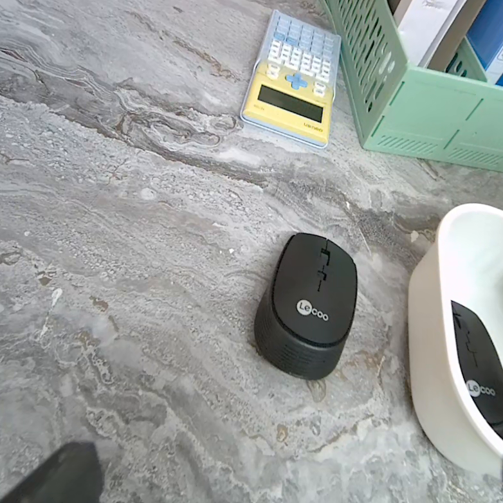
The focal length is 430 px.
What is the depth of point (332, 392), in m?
0.26
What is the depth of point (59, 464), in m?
0.08
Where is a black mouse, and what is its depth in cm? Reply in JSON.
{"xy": [482, 369], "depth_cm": 26.7}
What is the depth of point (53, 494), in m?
0.08
